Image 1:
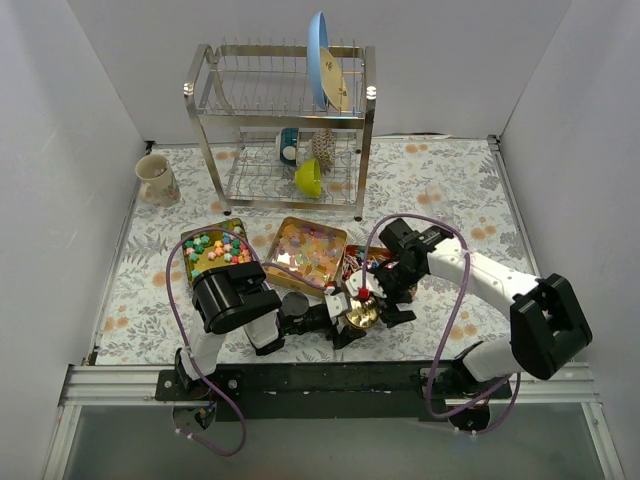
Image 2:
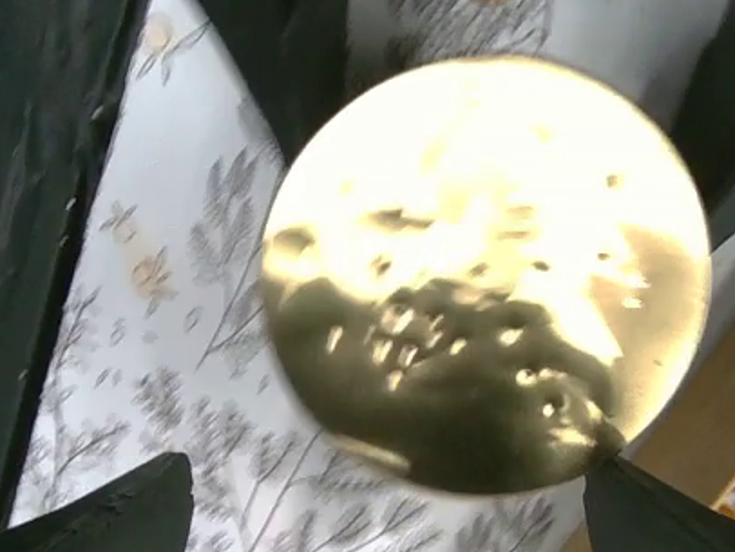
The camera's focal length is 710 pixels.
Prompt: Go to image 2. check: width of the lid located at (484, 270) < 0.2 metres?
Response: yep

